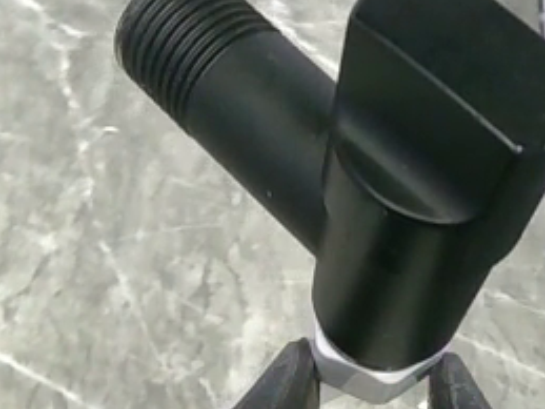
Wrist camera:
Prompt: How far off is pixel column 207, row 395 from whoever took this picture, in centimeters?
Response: About 43.8 centimeters.

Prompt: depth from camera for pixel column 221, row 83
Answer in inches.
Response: About 4.5 inches.

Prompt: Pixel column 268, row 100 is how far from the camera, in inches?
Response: About 4.4 inches.

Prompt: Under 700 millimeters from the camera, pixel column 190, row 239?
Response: Yes.

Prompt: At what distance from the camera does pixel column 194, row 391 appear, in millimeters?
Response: About 439 millimeters.

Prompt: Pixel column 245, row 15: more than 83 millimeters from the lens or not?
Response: Yes.

